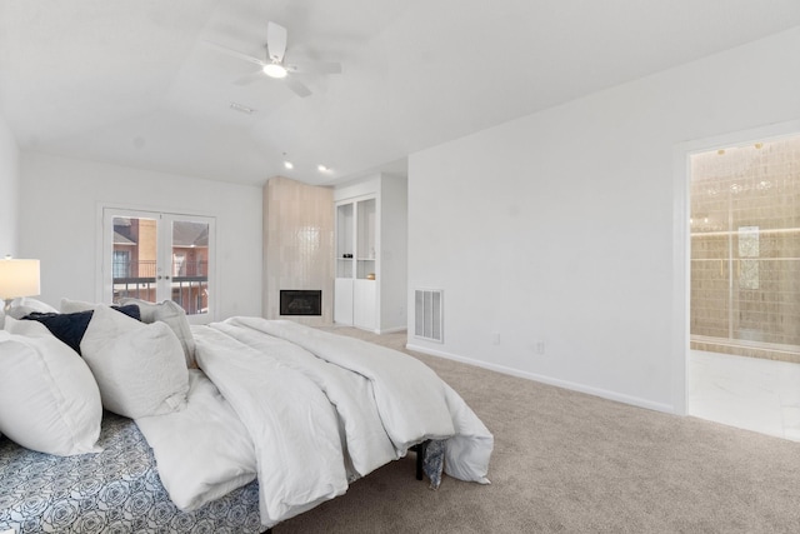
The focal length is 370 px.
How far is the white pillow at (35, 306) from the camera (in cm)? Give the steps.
Opposite edges: (6, 314), (52, 306)
Physical size: about 28.1 cm
Size in the image = sqrt((52 - 6)^2 + (314 - 306)^2) = 47 px
Distance = focal length * physical size / size in the image = 370 * 28.1 / 47 = 221.2 cm
